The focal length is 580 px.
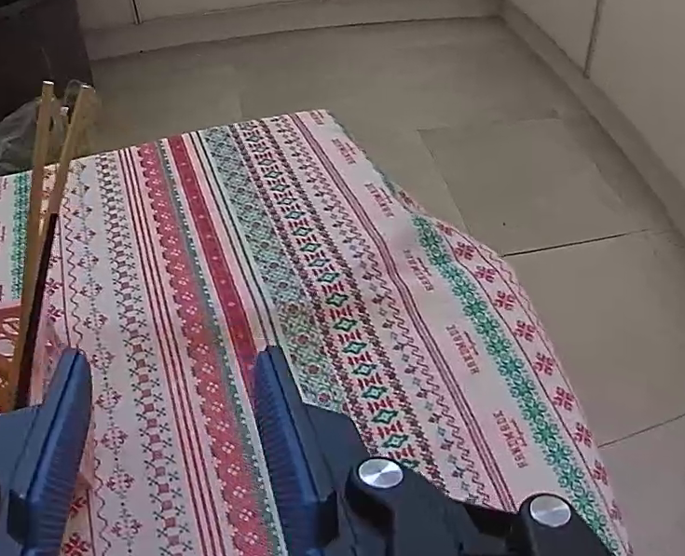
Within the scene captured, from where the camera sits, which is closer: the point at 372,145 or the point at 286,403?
the point at 286,403

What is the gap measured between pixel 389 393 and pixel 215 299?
13.3 centimetres

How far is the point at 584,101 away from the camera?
39.08 inches

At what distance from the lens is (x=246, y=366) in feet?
1.190

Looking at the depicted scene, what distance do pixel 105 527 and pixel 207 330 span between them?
144 millimetres

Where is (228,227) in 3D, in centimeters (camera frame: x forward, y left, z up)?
(43.1, 8.6, 3.8)

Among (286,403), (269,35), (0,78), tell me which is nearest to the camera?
(286,403)

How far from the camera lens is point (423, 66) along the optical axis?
3.624ft

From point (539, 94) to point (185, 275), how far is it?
0.902m

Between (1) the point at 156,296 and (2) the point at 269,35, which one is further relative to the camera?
(2) the point at 269,35

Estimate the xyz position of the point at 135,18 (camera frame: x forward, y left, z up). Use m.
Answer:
(1.044, 0.406, 0.540)

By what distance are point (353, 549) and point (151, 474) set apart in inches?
10.76

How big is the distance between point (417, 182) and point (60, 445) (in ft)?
2.723

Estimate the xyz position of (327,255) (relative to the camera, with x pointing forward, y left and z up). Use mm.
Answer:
(414, 11, 16)

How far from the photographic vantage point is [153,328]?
36.8 cm

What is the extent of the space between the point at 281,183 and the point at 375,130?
53.3 cm

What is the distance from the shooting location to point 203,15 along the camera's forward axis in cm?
108.4

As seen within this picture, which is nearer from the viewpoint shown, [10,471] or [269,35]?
[10,471]

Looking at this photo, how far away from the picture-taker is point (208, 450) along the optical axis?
1.062 feet

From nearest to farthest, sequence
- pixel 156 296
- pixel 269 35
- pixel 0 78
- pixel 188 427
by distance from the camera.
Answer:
pixel 188 427 < pixel 156 296 < pixel 0 78 < pixel 269 35

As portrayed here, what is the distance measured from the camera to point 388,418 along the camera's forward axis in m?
0.344

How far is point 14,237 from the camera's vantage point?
0.419 meters

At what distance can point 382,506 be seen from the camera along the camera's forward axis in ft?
0.259
